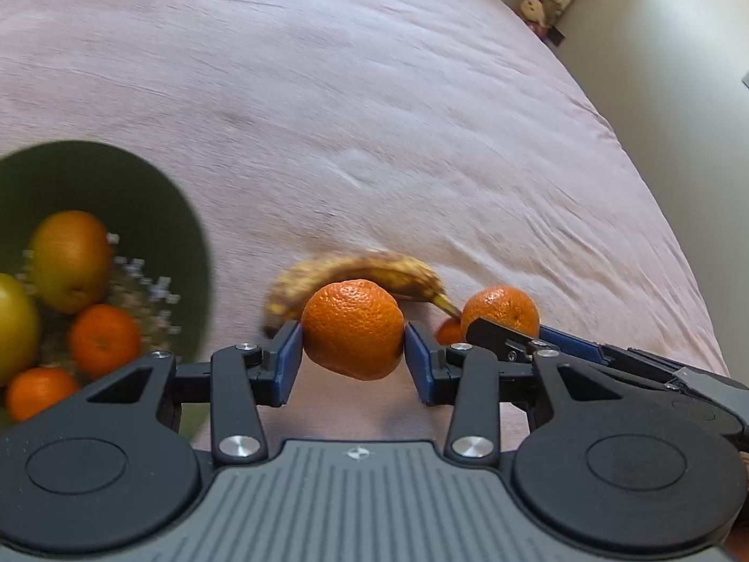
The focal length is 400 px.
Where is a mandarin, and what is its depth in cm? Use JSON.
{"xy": [353, 336], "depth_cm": 14.5}
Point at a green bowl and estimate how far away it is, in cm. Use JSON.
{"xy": [153, 179], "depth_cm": 20.9}
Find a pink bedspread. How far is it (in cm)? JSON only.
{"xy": [356, 94], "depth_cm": 46.9}
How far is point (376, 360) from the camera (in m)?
0.147
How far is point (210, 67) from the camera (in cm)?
40.1
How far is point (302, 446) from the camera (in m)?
0.060
